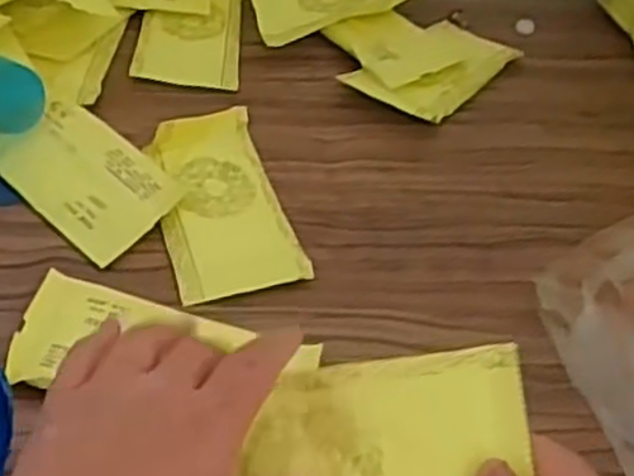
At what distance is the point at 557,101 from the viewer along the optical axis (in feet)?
2.453

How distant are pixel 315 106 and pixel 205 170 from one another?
12.7 centimetres

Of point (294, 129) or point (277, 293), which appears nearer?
point (277, 293)

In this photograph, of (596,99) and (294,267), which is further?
(596,99)

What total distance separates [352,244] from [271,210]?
59 mm

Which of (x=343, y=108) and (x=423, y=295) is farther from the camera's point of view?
(x=343, y=108)

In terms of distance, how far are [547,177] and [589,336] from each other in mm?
207

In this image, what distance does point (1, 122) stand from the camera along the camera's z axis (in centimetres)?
59.0

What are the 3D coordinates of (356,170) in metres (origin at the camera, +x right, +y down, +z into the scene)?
(0.028, -0.050, 0.653)

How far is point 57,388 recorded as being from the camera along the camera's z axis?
0.342 m

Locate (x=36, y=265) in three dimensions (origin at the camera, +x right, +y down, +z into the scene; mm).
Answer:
(-177, 17, 538)

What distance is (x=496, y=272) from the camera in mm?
593

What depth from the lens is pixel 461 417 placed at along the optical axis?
0.367 meters

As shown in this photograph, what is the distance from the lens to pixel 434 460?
0.363 m

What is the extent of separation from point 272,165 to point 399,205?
0.325 feet

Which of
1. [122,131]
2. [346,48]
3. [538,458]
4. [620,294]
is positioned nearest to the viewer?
[538,458]

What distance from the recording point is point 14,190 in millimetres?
584

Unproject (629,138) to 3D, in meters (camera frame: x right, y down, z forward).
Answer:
(0.245, -0.079, 0.719)

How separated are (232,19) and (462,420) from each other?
496 millimetres

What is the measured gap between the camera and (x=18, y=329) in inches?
19.27

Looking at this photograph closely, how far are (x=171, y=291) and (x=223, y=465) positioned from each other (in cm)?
24.0

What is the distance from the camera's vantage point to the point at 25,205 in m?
0.577

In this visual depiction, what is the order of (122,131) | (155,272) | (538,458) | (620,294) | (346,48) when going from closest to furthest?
(538,458), (620,294), (155,272), (122,131), (346,48)
